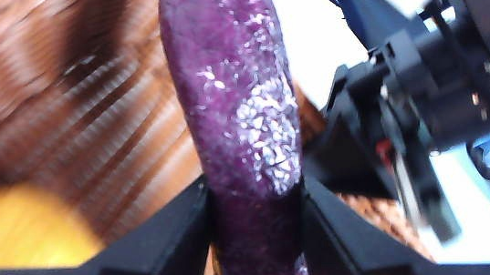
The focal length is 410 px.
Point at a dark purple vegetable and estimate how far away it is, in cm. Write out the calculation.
Location: (238, 156)
Edges: (197, 147), (300, 124)
Size in the image = sqrt((300 - 197)^2 + (147 - 124)^2) = 106 px
Real size ≈ 2.7 cm
Depth = focal length * real size / size in the image = 410 * 2.7 / 106 = 10.4 cm
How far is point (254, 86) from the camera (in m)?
0.10
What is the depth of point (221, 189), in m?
0.10
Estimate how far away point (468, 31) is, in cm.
20.2
